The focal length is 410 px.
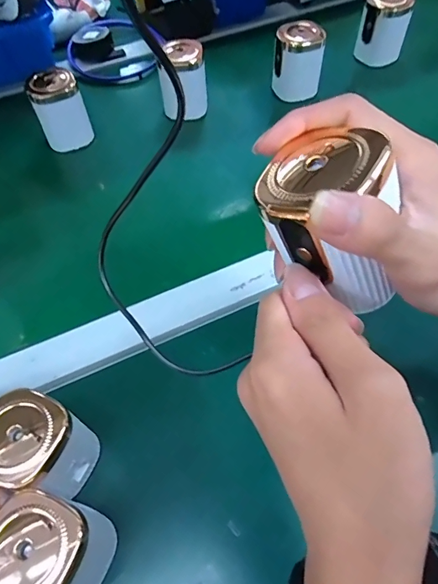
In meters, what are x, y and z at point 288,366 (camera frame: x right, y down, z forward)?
(0.026, 0.028, 0.154)

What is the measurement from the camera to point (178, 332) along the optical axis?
1.159 feet

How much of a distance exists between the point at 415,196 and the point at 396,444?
0.10 metres

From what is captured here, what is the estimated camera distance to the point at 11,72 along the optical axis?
56.9 centimetres

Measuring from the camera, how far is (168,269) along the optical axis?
541mm

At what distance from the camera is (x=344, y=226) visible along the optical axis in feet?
0.48

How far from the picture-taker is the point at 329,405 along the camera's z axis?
0.480 feet

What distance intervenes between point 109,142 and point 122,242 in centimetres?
19.9

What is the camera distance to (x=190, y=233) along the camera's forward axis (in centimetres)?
54.1

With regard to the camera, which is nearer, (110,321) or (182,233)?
(110,321)

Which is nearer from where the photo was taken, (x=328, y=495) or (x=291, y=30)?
(x=328, y=495)

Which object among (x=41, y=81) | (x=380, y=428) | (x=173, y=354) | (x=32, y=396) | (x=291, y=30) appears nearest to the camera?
(x=380, y=428)

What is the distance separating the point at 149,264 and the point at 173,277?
0.116ft

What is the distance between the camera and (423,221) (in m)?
0.18

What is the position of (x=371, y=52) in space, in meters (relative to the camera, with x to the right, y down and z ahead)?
(0.209, -0.327, 0.563)

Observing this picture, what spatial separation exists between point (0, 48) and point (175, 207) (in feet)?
1.03

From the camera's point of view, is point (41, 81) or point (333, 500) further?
point (41, 81)

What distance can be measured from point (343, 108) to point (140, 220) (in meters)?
0.38

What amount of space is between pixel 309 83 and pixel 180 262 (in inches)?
11.00

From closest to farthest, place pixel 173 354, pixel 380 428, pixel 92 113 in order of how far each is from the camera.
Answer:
pixel 380 428 → pixel 173 354 → pixel 92 113

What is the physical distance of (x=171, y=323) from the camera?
360 mm

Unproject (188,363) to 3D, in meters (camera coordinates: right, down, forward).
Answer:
(-0.026, 0.060, 0.351)

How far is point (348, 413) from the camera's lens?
5.66 inches
